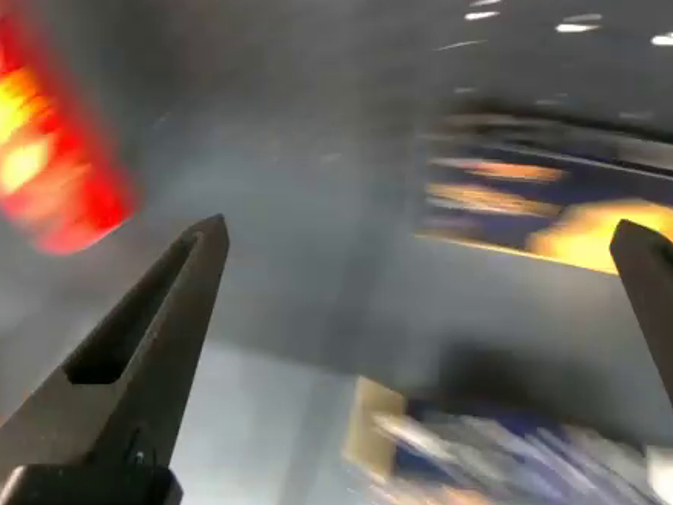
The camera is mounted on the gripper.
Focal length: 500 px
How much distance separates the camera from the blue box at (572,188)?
Somewhere near 13.5 in.
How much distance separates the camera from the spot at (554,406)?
Somewhere near 12.9 in.
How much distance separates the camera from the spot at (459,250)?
Somewhere near 16.0 in.
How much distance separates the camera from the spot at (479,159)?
Somewhere near 13.7 in.
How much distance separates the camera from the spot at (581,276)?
Somewhere near 15.2 in.
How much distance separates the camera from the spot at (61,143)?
Somewhere near 13.2 in.
